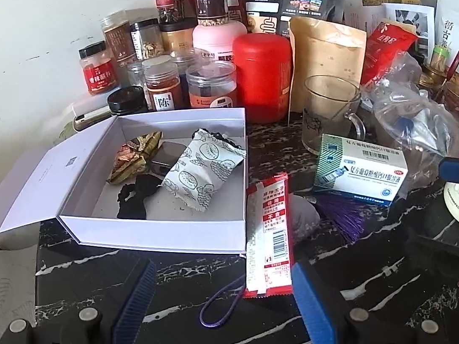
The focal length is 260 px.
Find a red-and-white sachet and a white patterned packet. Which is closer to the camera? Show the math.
Red-and-white sachet: at (267, 234), depth ≈ 27.1 cm
White patterned packet: at (201, 173), depth ≈ 31.6 cm
Depths: 27.1 < 31.6
Closer to the camera: red-and-white sachet
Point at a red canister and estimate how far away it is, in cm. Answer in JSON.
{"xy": [262, 78], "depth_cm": 40.0}
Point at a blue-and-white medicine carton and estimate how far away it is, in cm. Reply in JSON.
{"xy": [359, 171], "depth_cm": 29.8}
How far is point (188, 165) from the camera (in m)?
0.31
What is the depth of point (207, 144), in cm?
32.0
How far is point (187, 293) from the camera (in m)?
0.26
